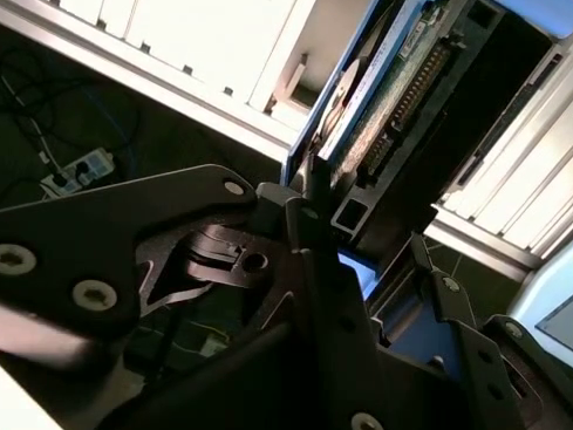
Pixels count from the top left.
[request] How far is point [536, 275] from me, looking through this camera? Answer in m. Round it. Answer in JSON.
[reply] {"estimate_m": 0.48}
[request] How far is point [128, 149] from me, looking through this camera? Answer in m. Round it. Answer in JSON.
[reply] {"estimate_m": 1.38}
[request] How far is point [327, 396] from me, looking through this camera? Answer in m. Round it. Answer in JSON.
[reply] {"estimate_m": 0.07}
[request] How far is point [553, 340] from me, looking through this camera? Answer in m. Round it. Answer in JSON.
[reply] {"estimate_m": 0.51}
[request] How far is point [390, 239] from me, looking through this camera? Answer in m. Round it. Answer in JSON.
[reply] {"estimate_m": 0.14}
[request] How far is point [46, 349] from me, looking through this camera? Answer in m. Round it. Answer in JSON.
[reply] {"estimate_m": 0.07}
